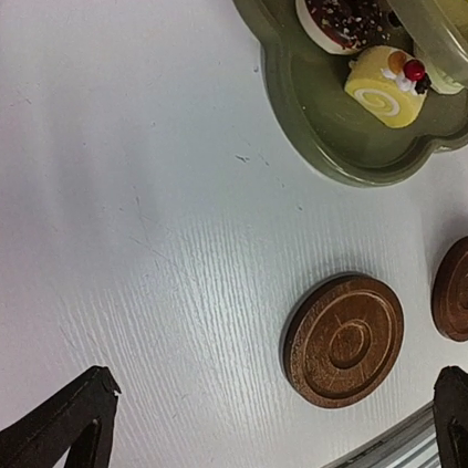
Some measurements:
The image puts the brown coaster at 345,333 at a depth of 10.7in.
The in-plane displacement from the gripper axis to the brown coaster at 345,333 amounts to 2.0in to the right and 4.8in down.
